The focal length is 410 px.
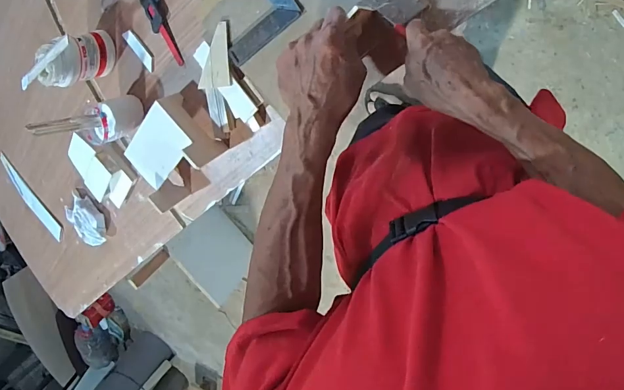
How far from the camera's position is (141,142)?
58.2 cm

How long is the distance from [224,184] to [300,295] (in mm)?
298

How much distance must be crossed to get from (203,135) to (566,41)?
1.073 meters

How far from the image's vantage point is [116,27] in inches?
23.19

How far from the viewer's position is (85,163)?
2.224ft

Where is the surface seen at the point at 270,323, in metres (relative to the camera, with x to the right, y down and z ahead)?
(-0.041, 0.120, 0.367)

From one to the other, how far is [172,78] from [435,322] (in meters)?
0.529

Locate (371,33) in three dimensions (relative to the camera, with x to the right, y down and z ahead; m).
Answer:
(0.071, -0.196, 0.464)

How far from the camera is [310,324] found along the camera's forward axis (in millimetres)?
360

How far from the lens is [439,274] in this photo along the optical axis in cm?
26.8

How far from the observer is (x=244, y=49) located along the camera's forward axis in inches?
19.81

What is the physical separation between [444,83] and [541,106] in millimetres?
216

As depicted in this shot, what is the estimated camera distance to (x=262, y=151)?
1.920 feet

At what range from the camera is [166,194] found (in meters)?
0.630

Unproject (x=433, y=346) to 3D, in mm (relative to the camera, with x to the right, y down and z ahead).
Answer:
(64, 86, 208)

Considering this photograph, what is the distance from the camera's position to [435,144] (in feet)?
1.390
